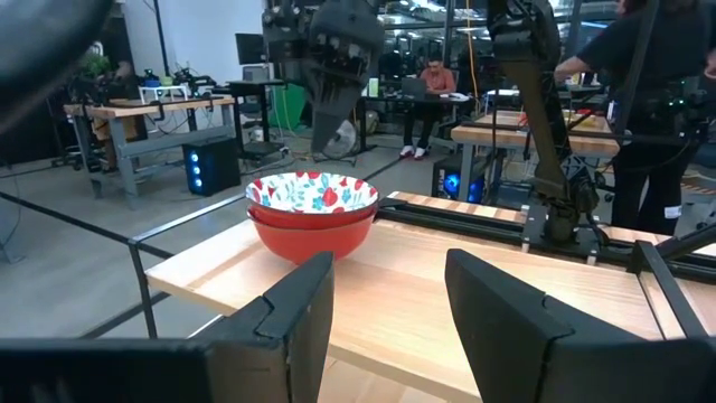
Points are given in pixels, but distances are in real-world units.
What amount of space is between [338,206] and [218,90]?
4248mm

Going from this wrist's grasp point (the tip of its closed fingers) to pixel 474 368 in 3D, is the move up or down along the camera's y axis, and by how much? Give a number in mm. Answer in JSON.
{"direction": "down", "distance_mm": 20}

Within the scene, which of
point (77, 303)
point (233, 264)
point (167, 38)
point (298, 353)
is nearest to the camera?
point (298, 353)

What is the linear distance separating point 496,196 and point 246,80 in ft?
10.160

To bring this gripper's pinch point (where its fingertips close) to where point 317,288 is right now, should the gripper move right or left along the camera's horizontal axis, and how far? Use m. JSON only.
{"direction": "left", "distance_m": 0.020}

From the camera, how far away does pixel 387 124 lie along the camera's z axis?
5.314 meters

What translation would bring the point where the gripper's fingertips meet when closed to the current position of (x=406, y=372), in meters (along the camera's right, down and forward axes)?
(0.018, 0.083, 0.111)

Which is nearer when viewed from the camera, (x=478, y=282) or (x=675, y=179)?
(x=478, y=282)

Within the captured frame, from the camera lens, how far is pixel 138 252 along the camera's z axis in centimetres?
32.2

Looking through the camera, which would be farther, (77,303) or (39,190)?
(39,190)

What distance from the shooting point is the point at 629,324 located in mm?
261

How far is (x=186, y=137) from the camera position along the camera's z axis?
3.708 metres

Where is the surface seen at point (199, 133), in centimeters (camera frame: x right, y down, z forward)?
(-169.4, -75.5, 380.0)

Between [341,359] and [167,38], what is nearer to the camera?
[341,359]

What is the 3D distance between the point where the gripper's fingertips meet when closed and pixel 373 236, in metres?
0.295

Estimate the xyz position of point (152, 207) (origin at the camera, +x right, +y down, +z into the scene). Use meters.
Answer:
(-1.876, 0.019, 3.250)

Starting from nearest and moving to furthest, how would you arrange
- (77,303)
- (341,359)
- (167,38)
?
(341,359) < (77,303) < (167,38)

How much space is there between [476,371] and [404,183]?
12.230ft

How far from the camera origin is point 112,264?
232.0cm

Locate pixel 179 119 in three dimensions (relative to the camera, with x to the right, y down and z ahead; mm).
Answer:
(-2010, -958, 4001)

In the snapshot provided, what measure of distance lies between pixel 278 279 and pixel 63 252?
2918mm

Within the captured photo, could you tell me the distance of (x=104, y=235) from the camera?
270.5cm

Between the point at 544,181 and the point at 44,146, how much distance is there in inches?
203.18

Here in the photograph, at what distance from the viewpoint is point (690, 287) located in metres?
0.555

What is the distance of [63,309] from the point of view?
188.5cm

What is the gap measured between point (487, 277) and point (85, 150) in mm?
4373

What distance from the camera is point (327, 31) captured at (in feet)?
1.094
